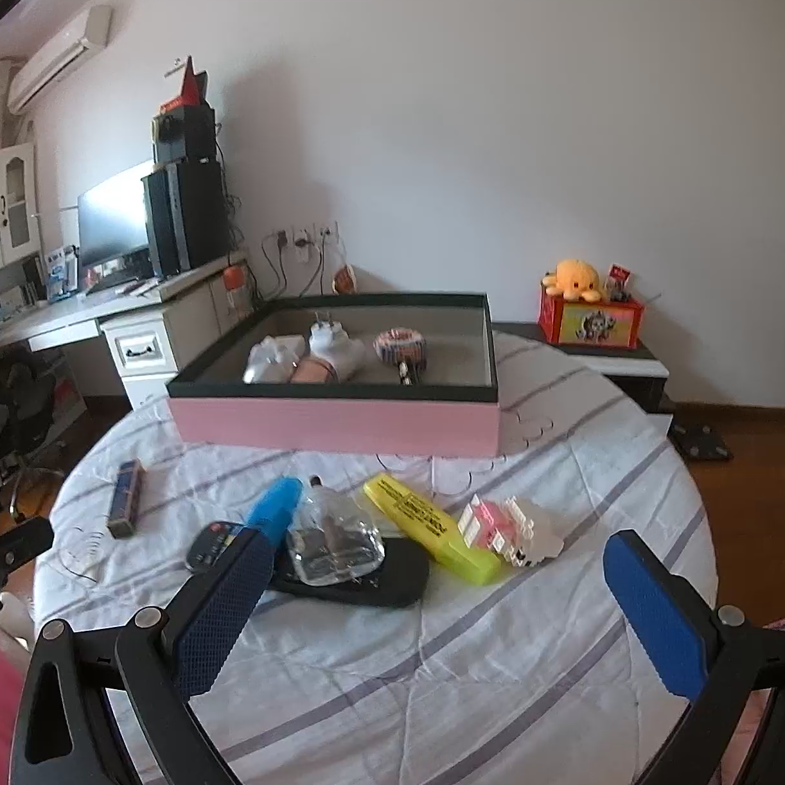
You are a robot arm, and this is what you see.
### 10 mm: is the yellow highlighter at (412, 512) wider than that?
yes

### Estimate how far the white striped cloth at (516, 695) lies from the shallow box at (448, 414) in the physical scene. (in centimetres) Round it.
The distance is about 18 cm.

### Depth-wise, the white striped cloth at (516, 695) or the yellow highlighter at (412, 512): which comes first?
Closer: the white striped cloth

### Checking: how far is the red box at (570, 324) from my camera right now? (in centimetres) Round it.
119 cm, roughly.

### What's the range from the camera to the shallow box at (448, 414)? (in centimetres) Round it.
It's 27 cm away.

